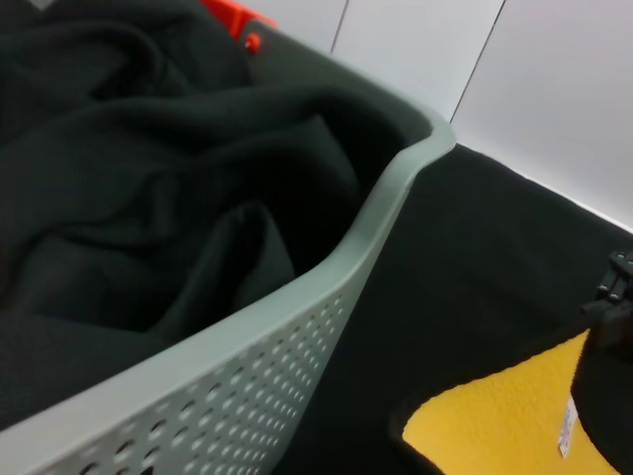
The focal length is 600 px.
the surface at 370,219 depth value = 20 cm
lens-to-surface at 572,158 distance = 81 cm
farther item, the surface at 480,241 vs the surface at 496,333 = The surface at 480,241
